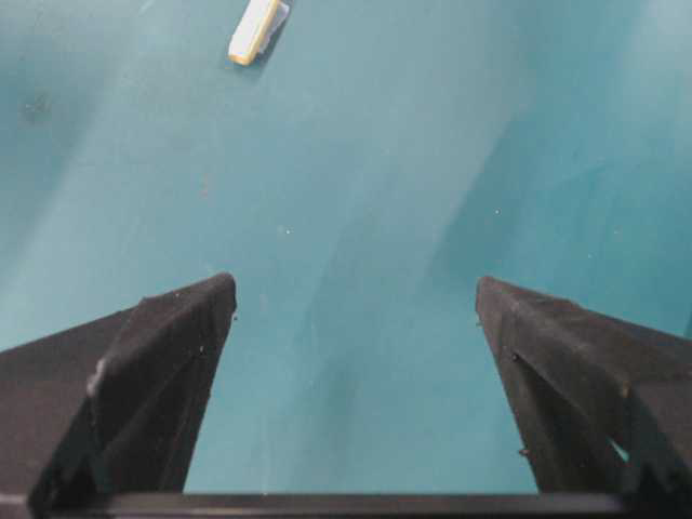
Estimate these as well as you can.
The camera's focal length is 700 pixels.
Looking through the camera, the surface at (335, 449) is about 7.6 in away.
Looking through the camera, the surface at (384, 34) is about 8.3 in away.
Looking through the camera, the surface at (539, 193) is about 8.4 in away.
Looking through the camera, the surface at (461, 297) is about 8.0 in away.
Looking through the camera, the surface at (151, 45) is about 7.9 in away.
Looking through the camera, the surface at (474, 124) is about 8.3 in away.
